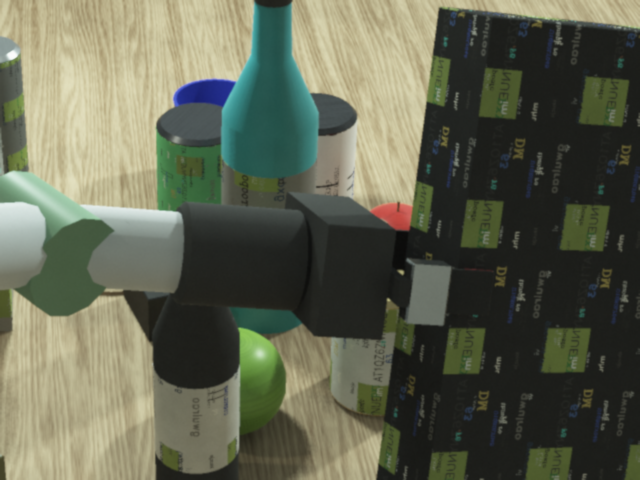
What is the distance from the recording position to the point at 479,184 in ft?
2.763

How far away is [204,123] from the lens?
142.6 cm

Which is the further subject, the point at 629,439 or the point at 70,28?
the point at 70,28

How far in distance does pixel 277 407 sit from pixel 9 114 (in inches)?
17.18

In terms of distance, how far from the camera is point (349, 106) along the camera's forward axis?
1.461 metres

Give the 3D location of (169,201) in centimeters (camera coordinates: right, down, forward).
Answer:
(-13.2, -3.4, 144.1)

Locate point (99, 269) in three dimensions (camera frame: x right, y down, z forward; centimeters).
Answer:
(-11.1, 1.5, 82.9)

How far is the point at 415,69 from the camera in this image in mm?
1766

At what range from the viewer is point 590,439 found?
0.911m

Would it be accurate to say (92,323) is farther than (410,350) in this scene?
Yes

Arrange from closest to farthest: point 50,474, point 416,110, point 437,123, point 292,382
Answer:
point 437,123, point 50,474, point 292,382, point 416,110

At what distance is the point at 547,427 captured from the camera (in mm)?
896

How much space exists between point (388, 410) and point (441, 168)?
0.141 m

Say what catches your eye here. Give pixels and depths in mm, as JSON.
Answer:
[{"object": "bottle", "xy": [196, 392], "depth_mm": 1111}]

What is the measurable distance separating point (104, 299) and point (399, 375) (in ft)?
1.779

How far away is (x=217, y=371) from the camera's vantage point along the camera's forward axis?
3.633 feet

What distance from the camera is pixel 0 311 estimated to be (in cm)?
133.6
